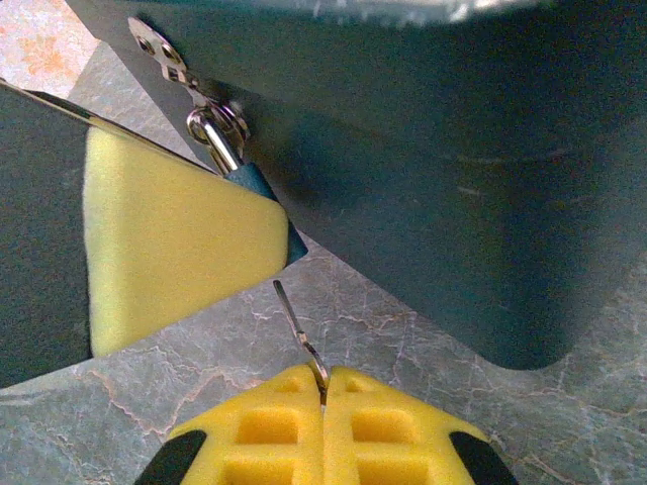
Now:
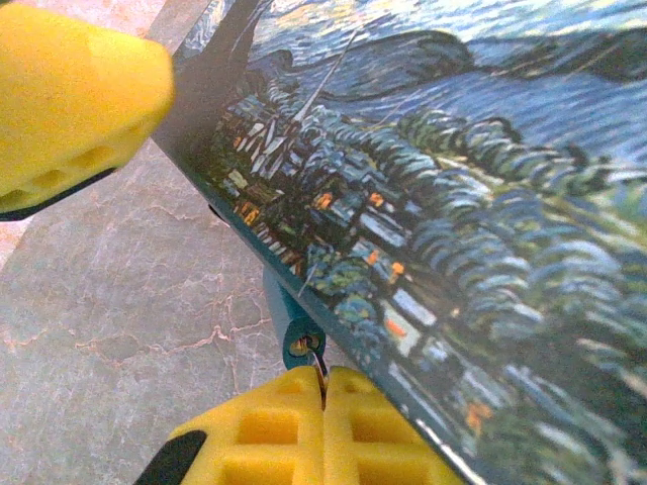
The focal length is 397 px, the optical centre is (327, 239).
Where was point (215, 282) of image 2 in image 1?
hidden
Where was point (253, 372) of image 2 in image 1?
hidden
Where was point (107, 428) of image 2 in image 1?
hidden
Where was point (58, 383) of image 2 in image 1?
hidden
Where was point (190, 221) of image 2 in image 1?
hidden
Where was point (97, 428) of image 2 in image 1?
hidden
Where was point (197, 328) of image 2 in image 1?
hidden
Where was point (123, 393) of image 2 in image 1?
hidden
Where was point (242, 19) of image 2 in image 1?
out of view
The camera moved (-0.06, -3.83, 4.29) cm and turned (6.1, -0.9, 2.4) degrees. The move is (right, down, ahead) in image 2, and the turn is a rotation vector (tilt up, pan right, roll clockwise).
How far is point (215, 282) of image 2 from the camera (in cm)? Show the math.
In image 1: hidden, so can't triangulate
Estimated depth ≈ 20.2 cm
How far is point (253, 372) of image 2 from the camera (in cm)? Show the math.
In image 1: hidden, so can't triangulate
Estimated depth ≈ 16.1 cm
